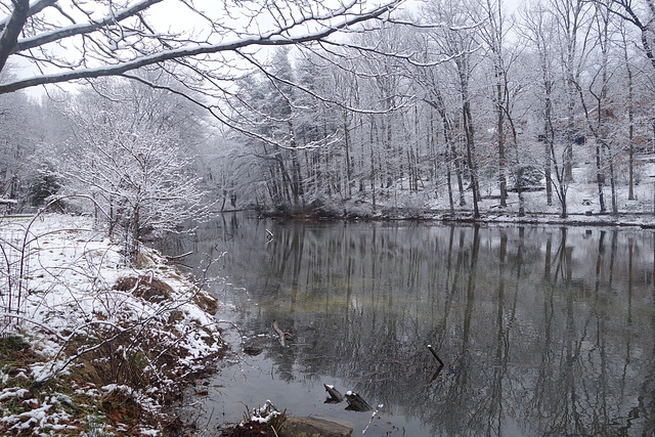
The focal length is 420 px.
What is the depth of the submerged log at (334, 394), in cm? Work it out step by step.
Edge pixels: (323, 383), (343, 400)
Actual span ≈ 30.3 cm
Apparent span = √((343 - 323)² + (400 - 383)²) = 26 px
Depth = focal length · actual span / apparent span = 420 · 30.3 / 26 = 489.5 cm
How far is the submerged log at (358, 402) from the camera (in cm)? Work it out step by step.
Edge pixels: (345, 398), (372, 408)
Actual span ≈ 32.0 cm
Apparent span = √((372 - 345)² + (408 - 398)²) = 29 px
Depth = focal length · actual span / apparent span = 420 · 32.0 / 29 = 463.4 cm
